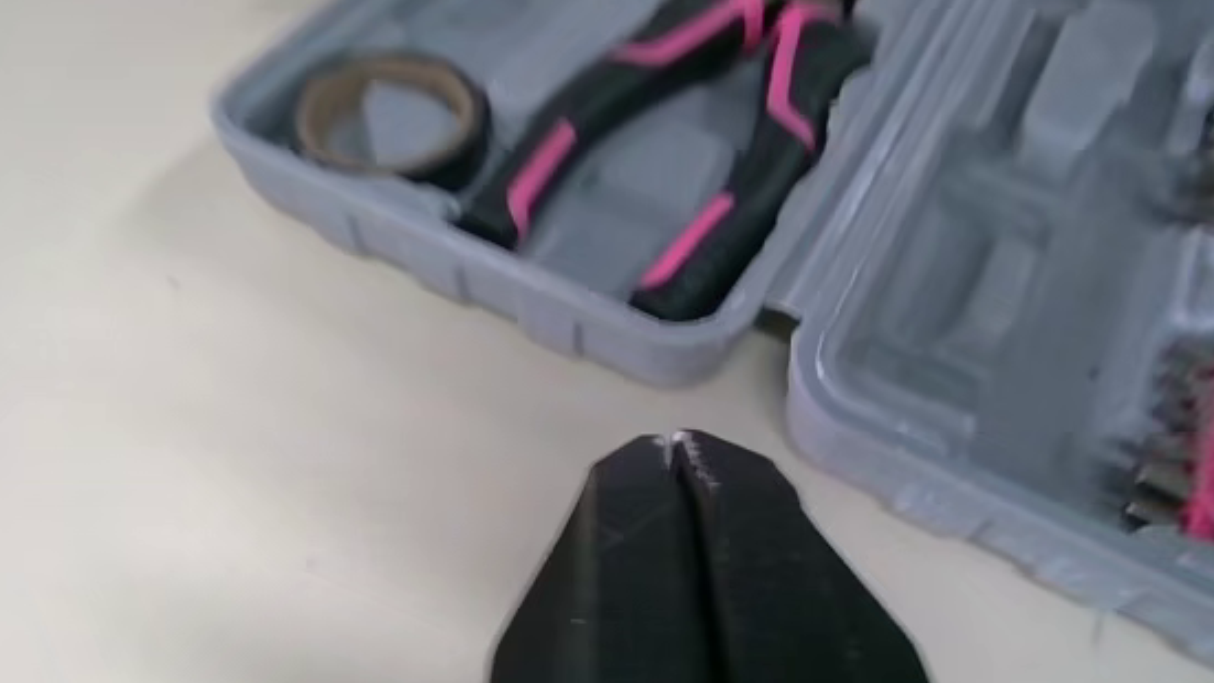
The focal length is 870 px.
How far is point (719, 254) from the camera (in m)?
0.167
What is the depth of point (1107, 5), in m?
0.215
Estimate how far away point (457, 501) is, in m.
0.147
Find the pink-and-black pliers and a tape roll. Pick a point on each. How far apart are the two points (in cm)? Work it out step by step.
Pink-and-black pliers: pixel (787, 9), depth: about 20.6 cm
Tape roll: pixel (331, 98), depth: about 18.8 cm
Gap across the image: about 10.7 cm
Depth gap = 20.6 - 18.8 = 1.8 cm
Distance = sqrt(gap across the image^2 + depth gap^2) = sqrt(10.7^2 + 1.8^2) = 10.9 cm
